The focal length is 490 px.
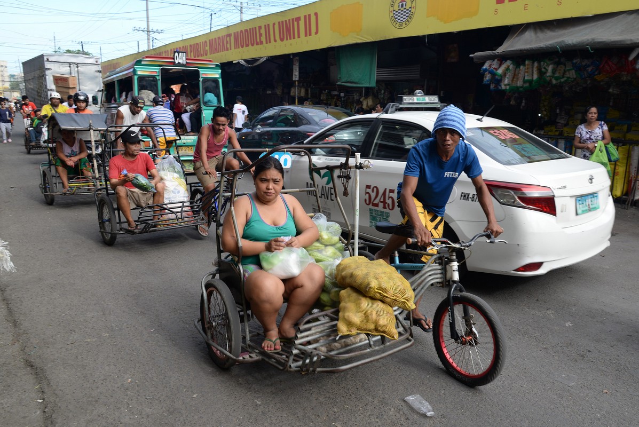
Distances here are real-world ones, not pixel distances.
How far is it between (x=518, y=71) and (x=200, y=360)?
26.8ft

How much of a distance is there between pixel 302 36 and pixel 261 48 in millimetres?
2902

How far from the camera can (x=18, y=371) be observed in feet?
11.4

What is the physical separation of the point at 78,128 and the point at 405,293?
7393 millimetres

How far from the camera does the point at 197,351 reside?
3.80 meters

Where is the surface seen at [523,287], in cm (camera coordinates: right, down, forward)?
(209, 76, 506)

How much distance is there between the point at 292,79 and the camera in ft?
60.2

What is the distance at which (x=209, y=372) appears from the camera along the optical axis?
3.47 metres

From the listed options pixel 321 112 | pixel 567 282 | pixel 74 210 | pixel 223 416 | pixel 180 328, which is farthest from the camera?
pixel 321 112

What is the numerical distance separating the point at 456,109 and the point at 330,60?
14.6 meters

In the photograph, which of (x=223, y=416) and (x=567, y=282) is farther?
(x=567, y=282)

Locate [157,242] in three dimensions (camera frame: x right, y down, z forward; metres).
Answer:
(-2.26, 0.41, 6.89)

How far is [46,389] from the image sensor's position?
3.23 meters

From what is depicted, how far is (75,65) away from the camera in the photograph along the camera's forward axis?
68.1 feet

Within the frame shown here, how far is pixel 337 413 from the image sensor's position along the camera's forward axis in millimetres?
2979

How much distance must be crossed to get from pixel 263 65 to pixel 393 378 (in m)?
19.8

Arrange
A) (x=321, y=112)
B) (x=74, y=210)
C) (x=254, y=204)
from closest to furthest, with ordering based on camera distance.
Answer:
(x=254, y=204), (x=74, y=210), (x=321, y=112)

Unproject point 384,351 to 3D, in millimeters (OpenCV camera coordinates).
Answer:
(498, 1064, 3812)

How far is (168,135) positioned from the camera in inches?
416

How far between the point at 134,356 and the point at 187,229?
4.15 meters

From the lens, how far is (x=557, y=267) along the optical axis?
4.54 metres

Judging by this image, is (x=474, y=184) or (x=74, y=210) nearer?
(x=474, y=184)

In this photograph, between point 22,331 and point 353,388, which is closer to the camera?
point 353,388
